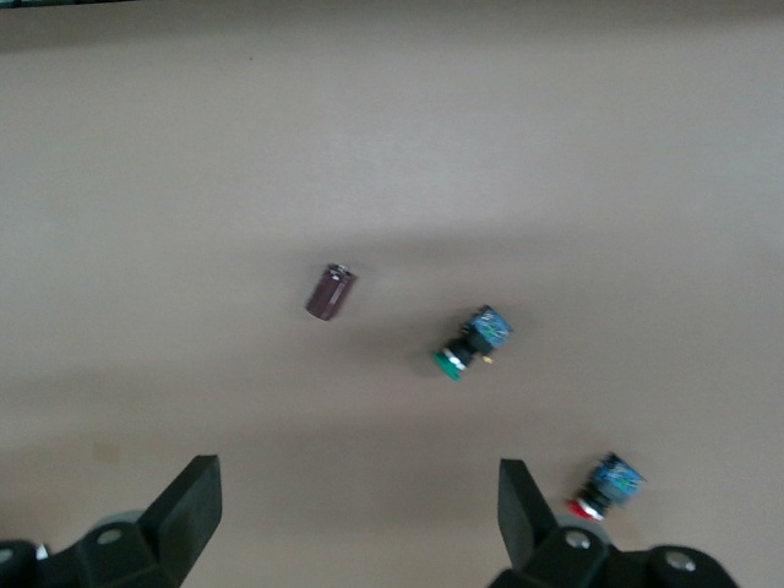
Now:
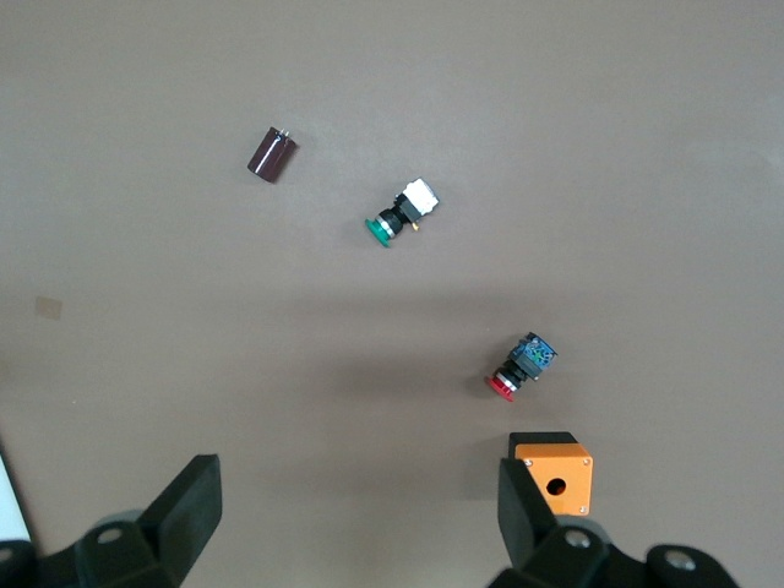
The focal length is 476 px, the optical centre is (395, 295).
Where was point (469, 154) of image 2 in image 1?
[539, 277]
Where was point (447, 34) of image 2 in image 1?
[510, 154]
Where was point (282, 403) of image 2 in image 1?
[352, 537]
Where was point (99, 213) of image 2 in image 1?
[153, 360]
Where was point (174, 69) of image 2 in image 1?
[221, 210]
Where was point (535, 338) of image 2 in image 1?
[619, 463]
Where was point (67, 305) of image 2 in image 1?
[127, 452]
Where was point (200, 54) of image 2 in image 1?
[247, 193]
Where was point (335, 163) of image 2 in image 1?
[396, 295]
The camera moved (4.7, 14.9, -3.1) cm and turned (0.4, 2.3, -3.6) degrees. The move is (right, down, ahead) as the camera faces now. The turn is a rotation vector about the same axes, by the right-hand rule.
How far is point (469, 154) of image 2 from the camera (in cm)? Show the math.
Same point in image 1: (539, 277)
Lens distortion: small
Corrected for the turn = (539, 277) rotated by (-0.4, -2.3, 3.6) degrees = (519, 289)
Disparity in y = 289 - 154 = 135 px
Pixels from centre = 289 - 295 = -6 px
Depth = (focal length × move down - pixels from centre × move ahead) / disparity = (476 × 14.9 - (-6) × (-3.1)) / 135 = (7092.4 - 18.6) / 135 = 7073.8 / 135 = 52.4 cm
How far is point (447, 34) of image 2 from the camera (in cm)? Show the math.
Same point in image 1: (510, 154)
Lens distortion: small
Corrected for the turn = (510, 154) rotated by (-0.4, -2.3, 3.6) degrees = (498, 166)
Disparity in y = 166 - 34 = 132 px
Pixels from centre = 166 - 295 = -129 px
Depth = (focal length × move down - pixels from centre × move ahead) / disparity = (476 × 14.9 - (-129) × (-3.1)) / 132 = (7092.4 - 399.9) / 132 = 6692.5 / 132 = 50.7 cm
